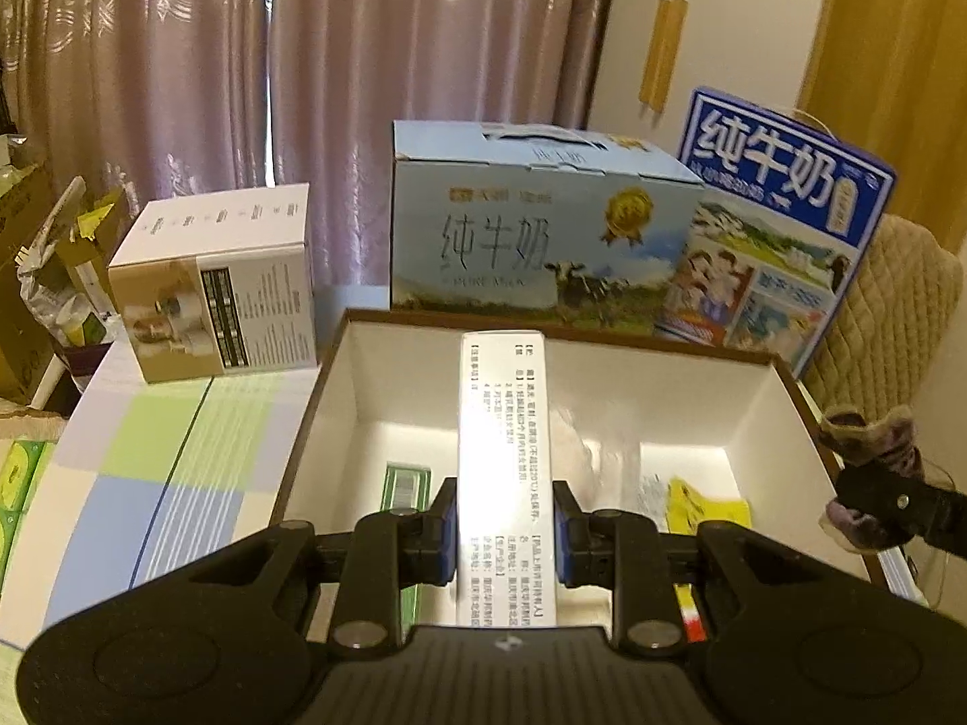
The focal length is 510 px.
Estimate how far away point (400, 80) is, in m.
1.102
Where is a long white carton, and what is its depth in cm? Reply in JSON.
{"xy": [505, 462], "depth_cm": 13.6}
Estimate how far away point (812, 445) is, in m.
0.319
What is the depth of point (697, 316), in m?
0.552
